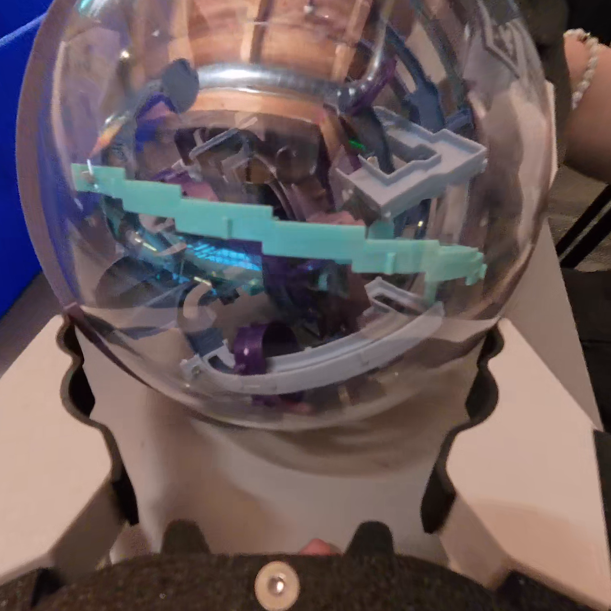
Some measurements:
### What's the z-distance of point (311, 25) from the camera? (Unit: inches) No need to be exact. Just the number.
4

### farther from camera: point (574, 515) or the maze ball at (282, 165)?
maze ball at (282, 165)

### What distance is point (19, 56) from the camera at? (Unit: inches) No need to be exact. Just the number.
7

### How far is point (280, 380) from me, looking through this camera? (Unit: inches) No need to be exact. Just the number.
4

### Say how far point (574, 515) is from the maze ball at (282, 165). (Unit: inches) No need to be exact. Just the number.
4

### Please tell me whether point (282, 110) or point (18, 12) is farther from the camera.
point (18, 12)

### point (442, 476) further than 5.8 inches from cam
No.

### how far away is point (280, 380) from point (442, 476)
(Unit: inches) No need to be exact. Just the number.
2

